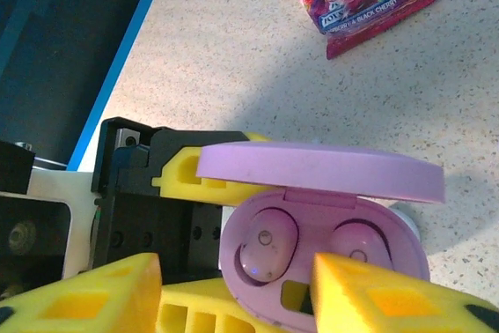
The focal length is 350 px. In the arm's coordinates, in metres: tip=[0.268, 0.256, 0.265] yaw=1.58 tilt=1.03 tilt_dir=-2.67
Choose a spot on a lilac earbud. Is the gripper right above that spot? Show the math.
Lilac earbud: pixel (267, 248)
Where the gripper would land: (252, 272)
Error right in the image: about 0.006 m
Error up in the image: about 0.006 m
Image right, in the arm's axes = (cos(yaw), sin(yaw)) = (cos(1.58), sin(1.58)) = (-0.009, 1.000)
Image up, in the arm's axes = (-sin(yaw), cos(yaw)) = (-1.000, -0.009)
Move = error right * image right + error up * image up = 0.006 * (-0.009, 1.000) + 0.006 * (-1.000, -0.009) = (-0.006, 0.006) m
Goal = tip + move = (0.268, 0.256) + (-0.006, 0.006) = (0.262, 0.262) m
Distance to move = sqrt((-0.006)^2 + 0.006^2) = 0.008 m
Lined up (within 0.02 m)? 0.008 < 0.02, so yes
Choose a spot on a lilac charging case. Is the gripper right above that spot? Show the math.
Lilac charging case: pixel (320, 181)
Where the gripper would land: (252, 272)
Error right in the image: about 0.034 m
Error up in the image: about 0.015 m
Image right, in the arm's axes = (cos(yaw), sin(yaw)) = (cos(1.58), sin(1.58)) = (-0.009, 1.000)
Image up, in the arm's axes = (-sin(yaw), cos(yaw)) = (-1.000, -0.009)
Move = error right * image right + error up * image up = 0.034 * (-0.009, 1.000) + 0.015 * (-1.000, -0.009) = (-0.015, 0.034) m
Goal = tip + move = (0.268, 0.256) + (-0.015, 0.034) = (0.253, 0.290) m
Distance to move = sqrt((-0.015)^2 + 0.034^2) = 0.037 m
Lined up (within 0.02 m)? 0.037 >= 0.02, so no
